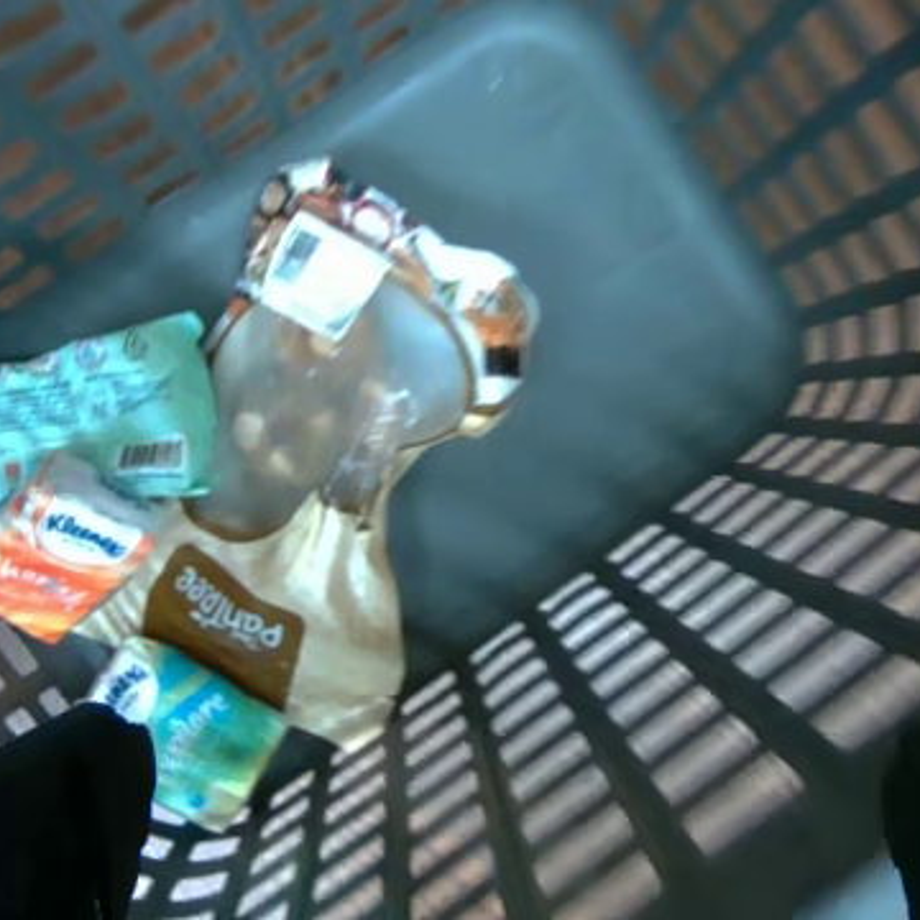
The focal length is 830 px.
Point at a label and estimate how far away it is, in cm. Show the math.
Location: (208, 617)
Edges: (156, 583), (294, 661)
Size in the image = sqrt((294 - 156)^2 + (661 - 583)^2) = 159 px
Physical size: about 6.6 cm
Distance from the camera = focal length * physical size / size in the image = 830 * 6.6 / 159 = 34.5 cm
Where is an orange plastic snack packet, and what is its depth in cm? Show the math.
Location: (60, 545)
Edges: (2, 506), (98, 602)
Size in the image = sqrt((98 - 2)^2 + (602 - 506)^2) = 136 px
Physical size: about 5.3 cm
Distance from the camera = focal length * physical size / size in the image = 830 * 5.3 / 136 = 32.3 cm
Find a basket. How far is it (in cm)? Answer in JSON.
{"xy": [890, 481], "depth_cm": 25.9}
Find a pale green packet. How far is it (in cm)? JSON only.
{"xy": [111, 399], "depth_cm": 33.5}
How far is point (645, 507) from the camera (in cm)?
37.8
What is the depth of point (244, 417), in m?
0.345
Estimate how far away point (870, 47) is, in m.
0.253
